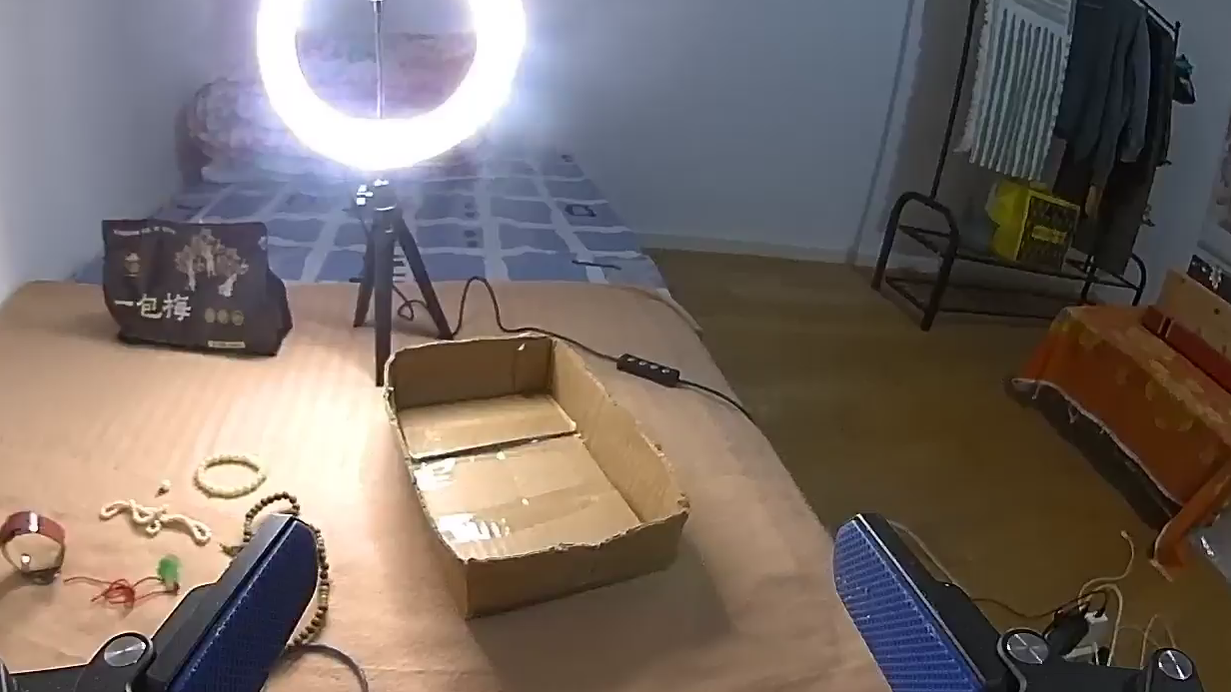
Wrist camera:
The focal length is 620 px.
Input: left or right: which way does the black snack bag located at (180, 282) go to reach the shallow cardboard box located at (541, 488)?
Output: Right.
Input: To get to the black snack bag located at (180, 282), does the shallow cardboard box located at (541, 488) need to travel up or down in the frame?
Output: Up.
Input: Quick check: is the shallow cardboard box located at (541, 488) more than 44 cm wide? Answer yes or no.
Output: No.
